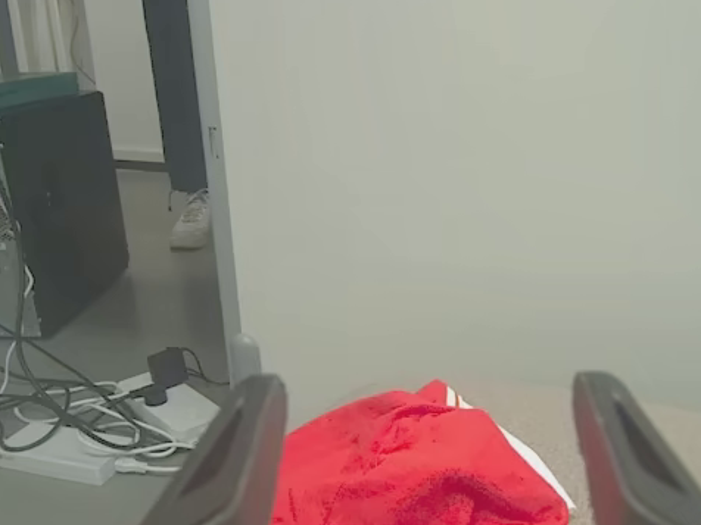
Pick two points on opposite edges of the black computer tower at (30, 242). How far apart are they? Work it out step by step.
True size ≈ 48.8 cm
Opposite edges: (4, 114), (49, 335)
Apparent size = √((49 - 4)² + (335 - 114)²) = 226 px
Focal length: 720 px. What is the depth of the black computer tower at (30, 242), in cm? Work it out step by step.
Distance = focal length · true size / apparent size = 720 · 48.8 / 226 = 155.5 cm
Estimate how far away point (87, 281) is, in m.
1.84
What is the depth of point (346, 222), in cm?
85.7
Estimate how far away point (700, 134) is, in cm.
69.9
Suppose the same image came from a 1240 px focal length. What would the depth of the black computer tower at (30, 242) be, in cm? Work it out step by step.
Distance = focal length · true size / apparent size = 1240 · 48.8 / 226 = 267.8 cm
